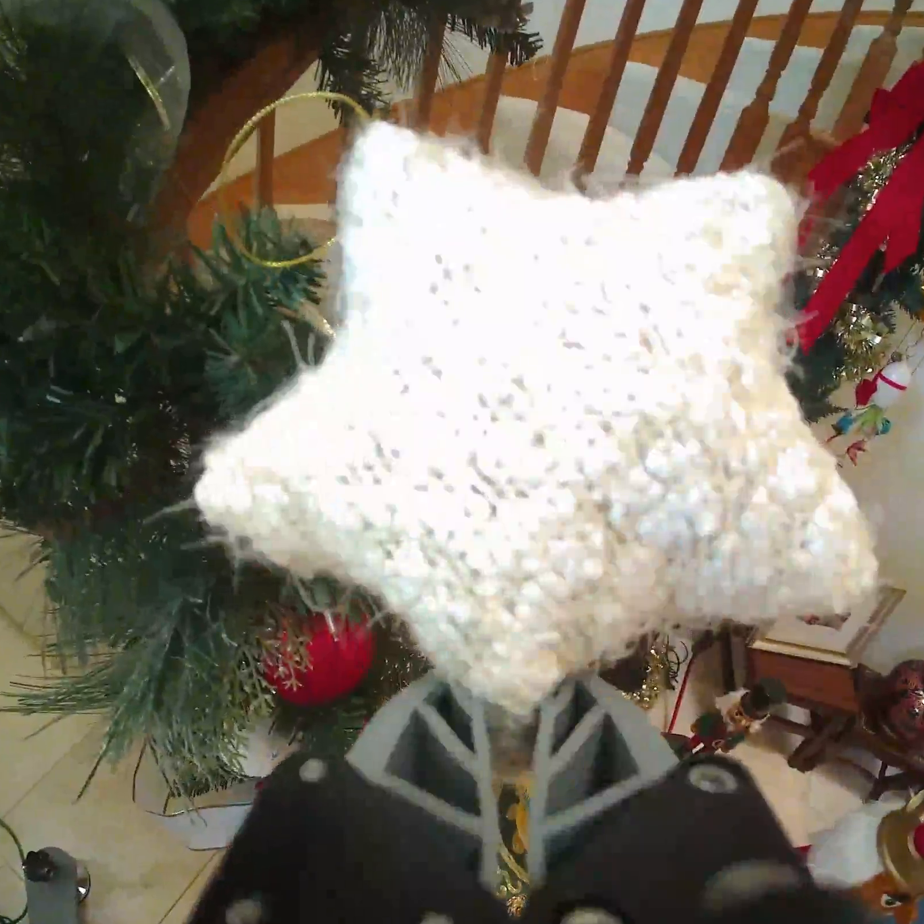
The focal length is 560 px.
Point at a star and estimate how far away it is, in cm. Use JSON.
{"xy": [540, 436], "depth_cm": 7.4}
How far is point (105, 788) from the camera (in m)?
1.047
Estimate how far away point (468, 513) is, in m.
0.076
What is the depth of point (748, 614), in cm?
9.3
